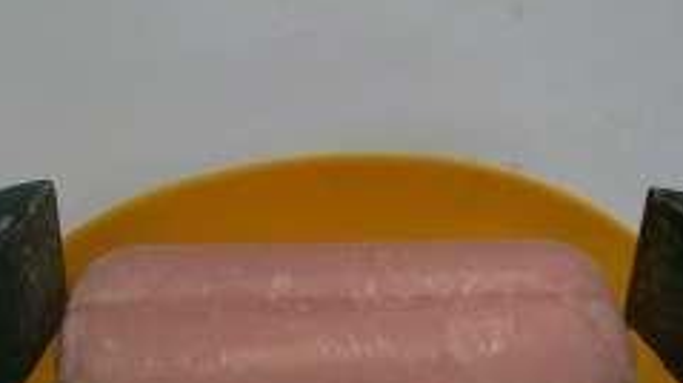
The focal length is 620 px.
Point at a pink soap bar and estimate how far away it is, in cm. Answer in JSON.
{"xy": [307, 370], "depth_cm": 7.7}
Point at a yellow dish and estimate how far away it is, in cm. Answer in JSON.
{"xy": [330, 195], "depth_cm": 12.5}
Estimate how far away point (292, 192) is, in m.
0.123
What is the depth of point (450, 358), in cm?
7.8
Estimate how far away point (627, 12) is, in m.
0.230
